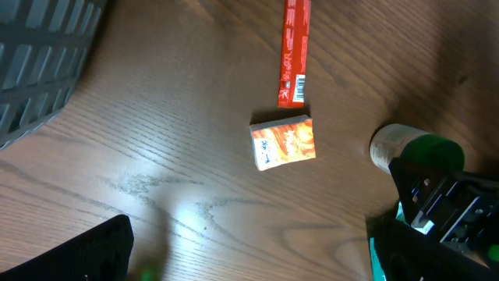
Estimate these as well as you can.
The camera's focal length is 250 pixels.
Operator: Along the gripper's forward direction, how far do the fingertips have left to the small orange box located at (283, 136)?
(a) 19.6 centimetres
(b) 12.0 centimetres
Robot: a
Operator: For alignment with the red stick pack, how should the TCP move across and up or down in its own frame?
(a) 4.7 centimetres to the left; 2.6 centimetres up
(b) 4.7 centimetres to the right; 2.6 centimetres down
(c) 4.7 centimetres to the right; 2.6 centimetres up
(d) 4.7 centimetres to the left; 2.6 centimetres down
Robot: c
Operator: Is the small orange box found on the right side of the jaws from the camera's view?
(a) Yes
(b) No
Robot: a
